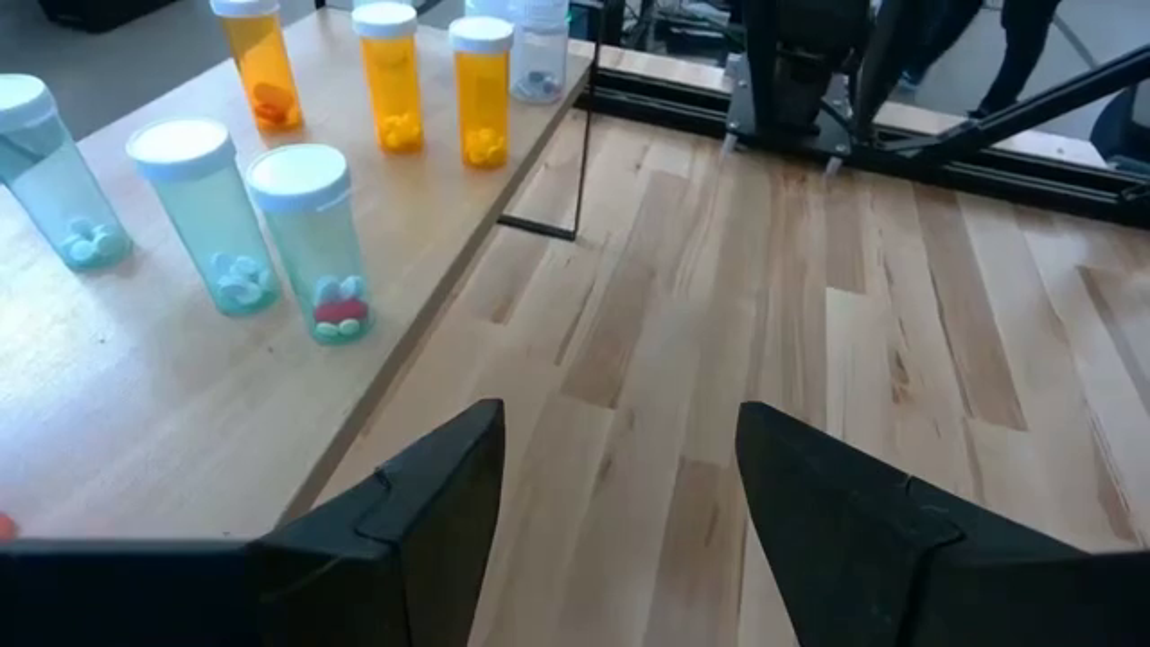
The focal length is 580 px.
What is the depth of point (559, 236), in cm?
48.3
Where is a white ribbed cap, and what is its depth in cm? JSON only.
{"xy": [480, 35], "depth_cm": 23.8}
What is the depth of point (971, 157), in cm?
58.7
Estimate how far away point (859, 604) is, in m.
0.071
